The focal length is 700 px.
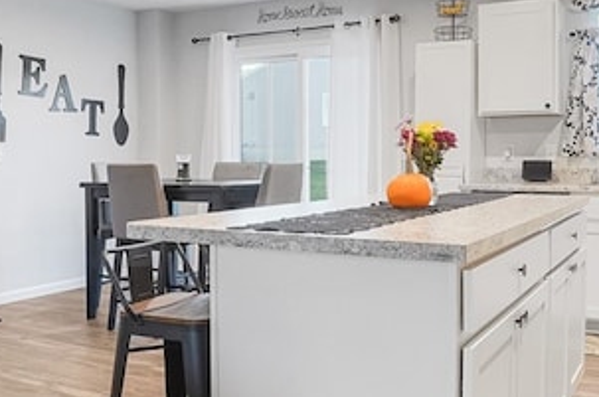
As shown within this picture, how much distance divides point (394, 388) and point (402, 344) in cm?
10

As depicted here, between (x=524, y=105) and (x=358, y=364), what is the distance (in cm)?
354

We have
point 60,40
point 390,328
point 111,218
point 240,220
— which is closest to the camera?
point 390,328

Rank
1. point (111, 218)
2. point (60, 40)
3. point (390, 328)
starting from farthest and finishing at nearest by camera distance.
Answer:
point (60, 40), point (111, 218), point (390, 328)

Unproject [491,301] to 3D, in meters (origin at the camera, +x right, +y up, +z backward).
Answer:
(0.48, -0.26, -1.75)

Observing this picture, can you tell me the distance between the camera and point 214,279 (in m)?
1.88

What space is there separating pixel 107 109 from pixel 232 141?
117cm

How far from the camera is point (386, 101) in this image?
5.57 m

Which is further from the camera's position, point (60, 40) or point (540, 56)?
point (60, 40)

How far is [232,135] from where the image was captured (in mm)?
6552

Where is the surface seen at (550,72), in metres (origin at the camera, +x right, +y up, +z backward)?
(1.71, 0.86, -4.62)

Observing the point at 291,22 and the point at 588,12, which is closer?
the point at 588,12

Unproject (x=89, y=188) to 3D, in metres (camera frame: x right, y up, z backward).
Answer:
(-1.44, 0.08, -4.93)

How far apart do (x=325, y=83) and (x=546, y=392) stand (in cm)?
408

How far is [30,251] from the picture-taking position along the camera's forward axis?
5.80 m

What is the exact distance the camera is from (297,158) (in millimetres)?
6257

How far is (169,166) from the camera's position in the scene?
22.7ft

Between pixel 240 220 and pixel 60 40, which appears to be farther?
pixel 60 40

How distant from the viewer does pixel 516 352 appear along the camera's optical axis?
6.47 feet

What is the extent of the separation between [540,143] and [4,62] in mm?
4126

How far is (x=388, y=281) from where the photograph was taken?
5.32 feet

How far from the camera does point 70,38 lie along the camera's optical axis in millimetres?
6054

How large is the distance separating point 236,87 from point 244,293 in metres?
4.88
